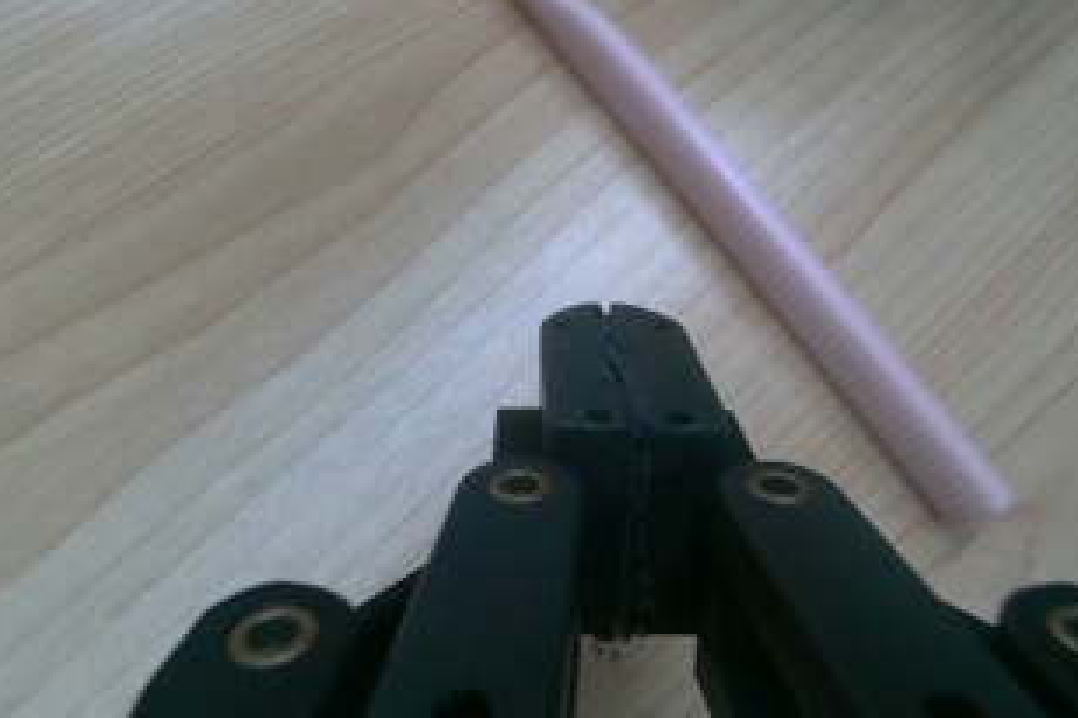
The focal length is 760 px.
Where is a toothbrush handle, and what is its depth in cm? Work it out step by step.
Pixel: (796, 278)
Edge pixels: (726, 252), (774, 212)
Size in the image = sqrt((774 - 726)^2 + (252 - 212)^2) = 62 px
True size ≈ 1.2 cm
Distance from the camera = focal length * true size / size in the image = 760 * 1.2 / 62 = 14.7 cm
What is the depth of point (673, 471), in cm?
8.3
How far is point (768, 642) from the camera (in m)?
0.065
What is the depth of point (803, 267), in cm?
14.0
